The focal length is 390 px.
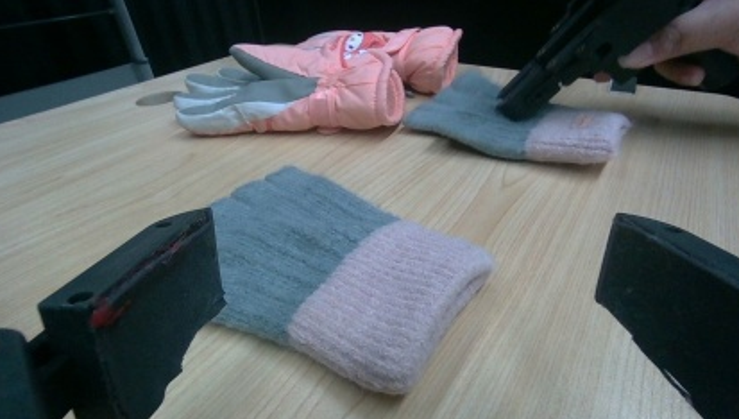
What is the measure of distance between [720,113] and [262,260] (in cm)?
38.2

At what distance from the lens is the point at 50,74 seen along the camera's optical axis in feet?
4.440

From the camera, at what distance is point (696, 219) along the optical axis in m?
0.207

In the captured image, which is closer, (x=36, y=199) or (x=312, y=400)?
(x=312, y=400)

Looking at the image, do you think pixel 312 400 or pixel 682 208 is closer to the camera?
pixel 312 400

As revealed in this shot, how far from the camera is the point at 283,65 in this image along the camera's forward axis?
34.3 centimetres

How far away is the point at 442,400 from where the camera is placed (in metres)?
0.134

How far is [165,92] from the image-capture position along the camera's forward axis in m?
0.454

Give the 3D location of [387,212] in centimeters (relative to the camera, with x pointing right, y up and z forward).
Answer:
(1.0, -0.2, 21.6)

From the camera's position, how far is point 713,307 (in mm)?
65

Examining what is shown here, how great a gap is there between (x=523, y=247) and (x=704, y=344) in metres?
0.130

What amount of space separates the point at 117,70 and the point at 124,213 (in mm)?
1582

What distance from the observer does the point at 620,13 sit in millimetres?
226

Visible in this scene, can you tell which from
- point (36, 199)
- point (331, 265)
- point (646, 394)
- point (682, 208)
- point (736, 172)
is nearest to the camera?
point (646, 394)

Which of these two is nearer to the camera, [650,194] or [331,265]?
[331,265]

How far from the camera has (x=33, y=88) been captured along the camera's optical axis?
131.8cm

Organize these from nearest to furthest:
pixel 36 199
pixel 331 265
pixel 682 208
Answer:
pixel 331 265 < pixel 682 208 < pixel 36 199

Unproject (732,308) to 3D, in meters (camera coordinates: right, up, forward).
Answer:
(0.059, -0.016, 0.062)

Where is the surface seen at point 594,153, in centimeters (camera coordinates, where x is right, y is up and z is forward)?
(14.3, 3.6, 24.4)

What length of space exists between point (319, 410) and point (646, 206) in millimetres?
206

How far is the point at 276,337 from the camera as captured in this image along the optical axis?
15.3 centimetres

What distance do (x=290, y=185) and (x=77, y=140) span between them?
0.813ft

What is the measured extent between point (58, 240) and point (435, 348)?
22.2cm
